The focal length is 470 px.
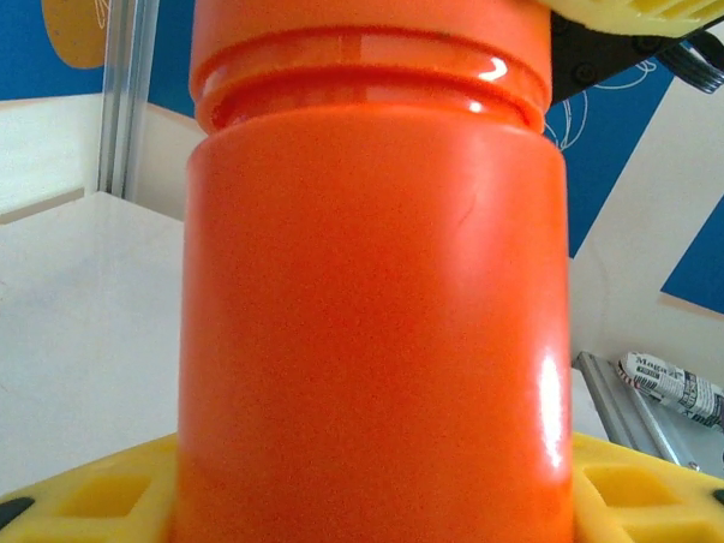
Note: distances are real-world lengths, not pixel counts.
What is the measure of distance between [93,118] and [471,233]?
70.9 centimetres

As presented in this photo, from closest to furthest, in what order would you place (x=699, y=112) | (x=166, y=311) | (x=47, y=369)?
(x=47, y=369), (x=166, y=311), (x=699, y=112)

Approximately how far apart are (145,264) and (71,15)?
295 mm

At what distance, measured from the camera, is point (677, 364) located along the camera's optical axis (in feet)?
2.165

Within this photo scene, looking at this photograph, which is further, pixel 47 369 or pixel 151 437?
pixel 47 369

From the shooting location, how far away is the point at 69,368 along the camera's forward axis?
1.217 ft

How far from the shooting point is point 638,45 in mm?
114

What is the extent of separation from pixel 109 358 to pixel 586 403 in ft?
1.700

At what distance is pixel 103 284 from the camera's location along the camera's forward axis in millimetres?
477

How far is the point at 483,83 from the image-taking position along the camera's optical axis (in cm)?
5.4

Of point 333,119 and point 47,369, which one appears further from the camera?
point 47,369

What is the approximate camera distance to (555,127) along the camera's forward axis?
578 millimetres

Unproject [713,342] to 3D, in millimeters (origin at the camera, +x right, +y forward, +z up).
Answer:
(482, 640, -98)

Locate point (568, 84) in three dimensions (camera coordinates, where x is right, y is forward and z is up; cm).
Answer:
(5.7, 13.0, 5.2)

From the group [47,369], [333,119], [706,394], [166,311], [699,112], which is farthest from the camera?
[706,394]

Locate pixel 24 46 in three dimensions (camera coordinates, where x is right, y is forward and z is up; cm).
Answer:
(-35.0, 48.4, 23.4)

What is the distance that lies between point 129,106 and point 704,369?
876 mm

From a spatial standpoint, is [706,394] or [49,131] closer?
[49,131]

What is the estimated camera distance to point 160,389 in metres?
0.382

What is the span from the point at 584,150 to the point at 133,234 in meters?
0.567

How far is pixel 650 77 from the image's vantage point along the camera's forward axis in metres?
0.537

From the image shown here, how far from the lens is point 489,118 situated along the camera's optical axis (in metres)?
0.054

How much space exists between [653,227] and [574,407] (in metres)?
0.255
